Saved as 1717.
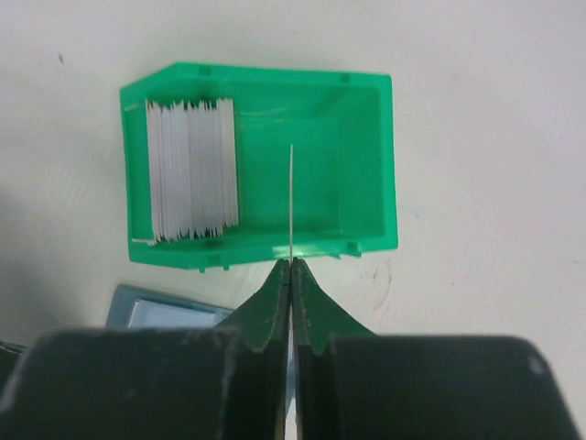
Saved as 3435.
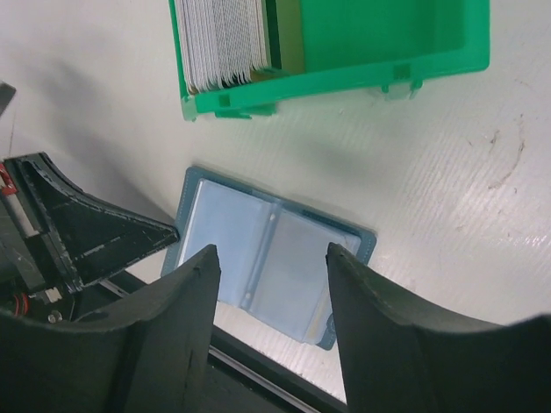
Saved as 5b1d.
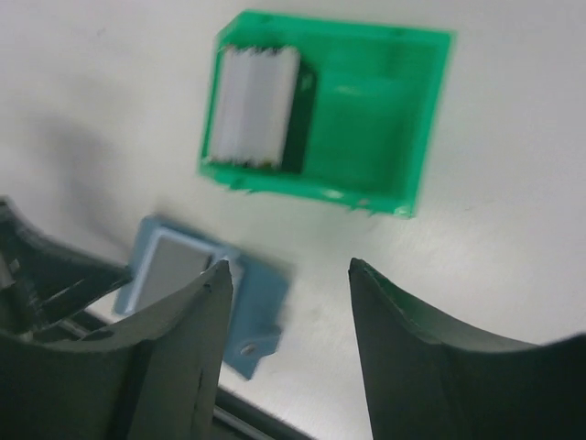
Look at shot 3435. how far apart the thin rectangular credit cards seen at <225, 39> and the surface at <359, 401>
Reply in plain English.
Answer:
About 0.190 m.
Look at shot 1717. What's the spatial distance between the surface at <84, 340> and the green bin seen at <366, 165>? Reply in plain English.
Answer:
About 0.248 m.
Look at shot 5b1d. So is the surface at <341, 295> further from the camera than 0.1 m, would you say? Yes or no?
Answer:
yes
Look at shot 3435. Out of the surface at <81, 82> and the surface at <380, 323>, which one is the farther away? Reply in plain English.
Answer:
The surface at <81, 82> is further.
